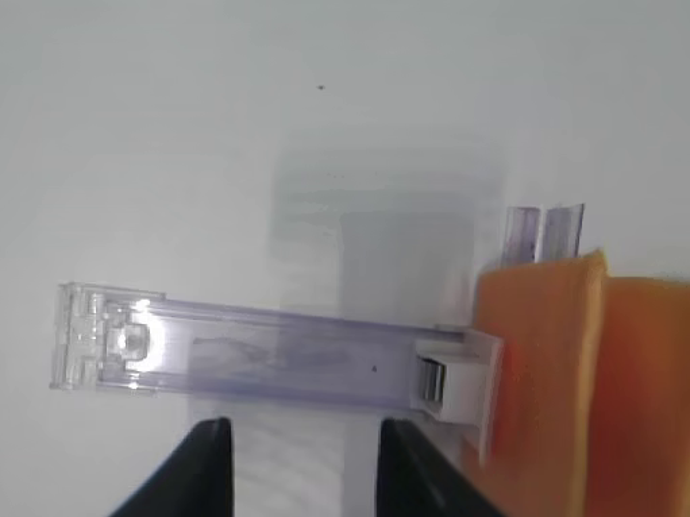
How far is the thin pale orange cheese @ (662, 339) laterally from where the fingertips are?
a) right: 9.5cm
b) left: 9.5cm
a)
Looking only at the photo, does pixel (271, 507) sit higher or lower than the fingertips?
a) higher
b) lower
b)
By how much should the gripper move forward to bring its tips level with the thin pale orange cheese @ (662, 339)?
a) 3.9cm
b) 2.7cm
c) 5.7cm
c)
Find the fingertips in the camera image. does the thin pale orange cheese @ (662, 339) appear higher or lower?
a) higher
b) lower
a)
